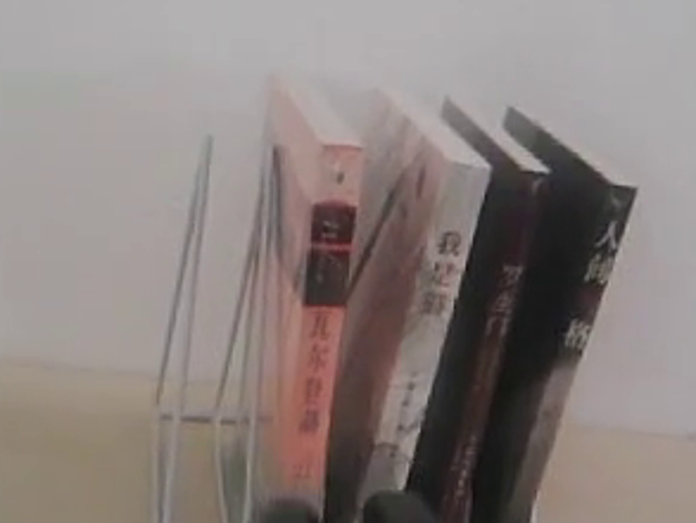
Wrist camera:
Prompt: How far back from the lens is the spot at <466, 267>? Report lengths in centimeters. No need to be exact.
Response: 45 centimeters.

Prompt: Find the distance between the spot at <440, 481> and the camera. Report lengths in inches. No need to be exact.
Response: 19 inches.

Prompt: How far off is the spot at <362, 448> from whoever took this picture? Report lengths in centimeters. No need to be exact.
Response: 47 centimeters.

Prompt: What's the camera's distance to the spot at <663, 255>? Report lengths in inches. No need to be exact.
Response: 28 inches.

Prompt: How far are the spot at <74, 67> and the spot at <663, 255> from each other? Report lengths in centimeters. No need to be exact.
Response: 36 centimeters.

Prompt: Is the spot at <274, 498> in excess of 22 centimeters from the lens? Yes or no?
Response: Yes.

